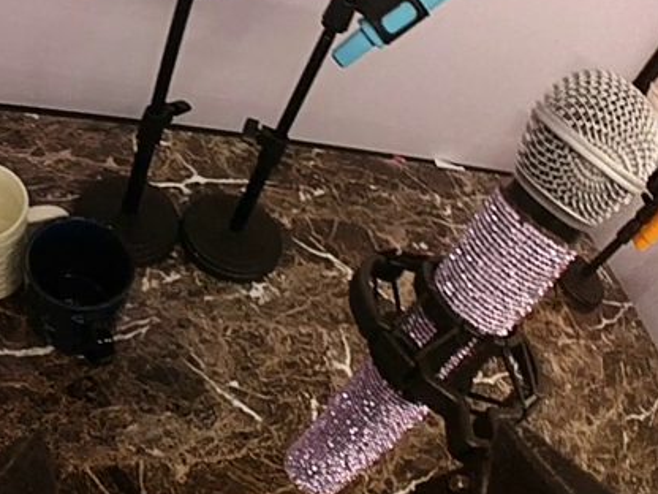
Would the lens need a longer focus distance for the glittery microphone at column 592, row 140 than for the blue mug?
=> no
Sweeping your eyes across this photo in one direction, from which side, right or left, should you start so that the blue mug is seen before the glittery microphone?
=> left
If an ultrasonic sensor beside the lens pinged both, which echo would return last: the glittery microphone or the blue mug?
=> the blue mug
With sorted(objs, key=lambda o: o.x), would the blue mug appear before or after a detection at the image's centre column?
=> before
Treated as a south-up map, would the blue mug lie to the north of the glittery microphone?
=> yes
Does the left half of the photo contain less or more of the glittery microphone than the right half?
=> less
